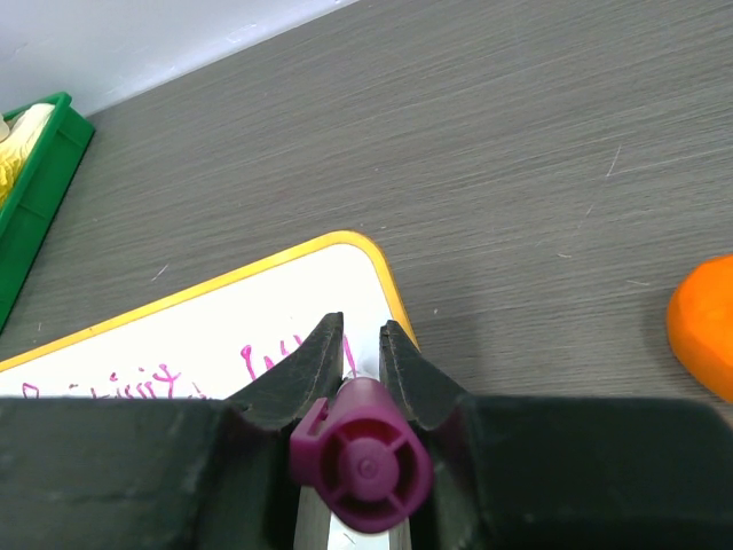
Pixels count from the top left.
Which one is more distant from the lens: the point at column 234, row 241 or the point at column 496, row 109? -> the point at column 234, row 241
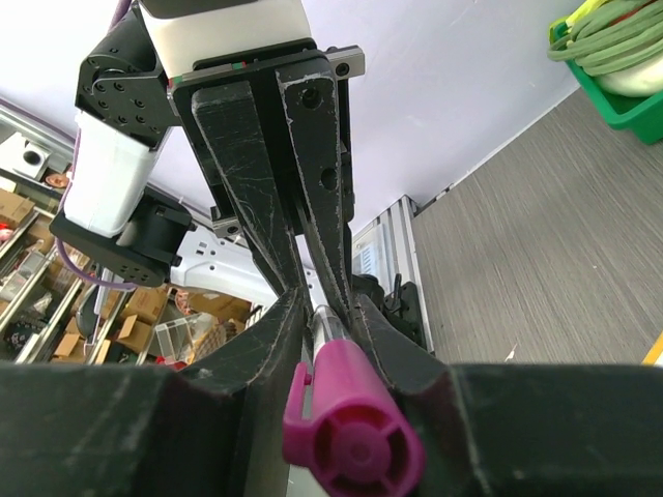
Which one is more distant from the lens: the point at column 168, row 231 or the point at column 93, row 80? -> the point at column 168, row 231
